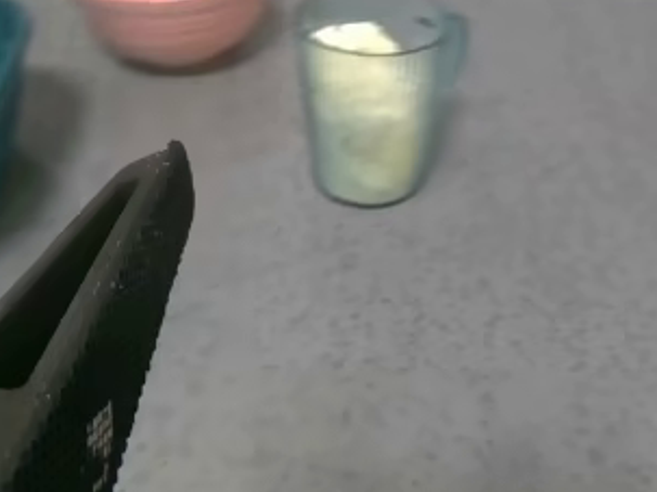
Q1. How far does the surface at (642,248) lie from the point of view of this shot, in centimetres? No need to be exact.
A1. 39

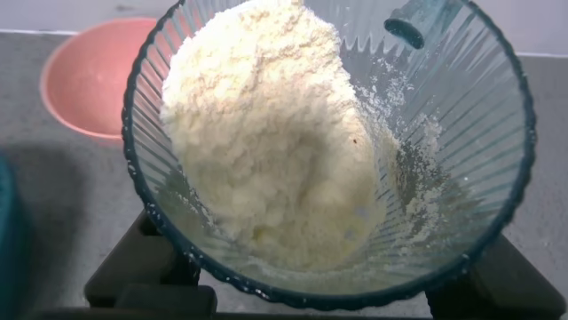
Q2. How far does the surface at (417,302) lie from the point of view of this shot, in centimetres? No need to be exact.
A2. 27

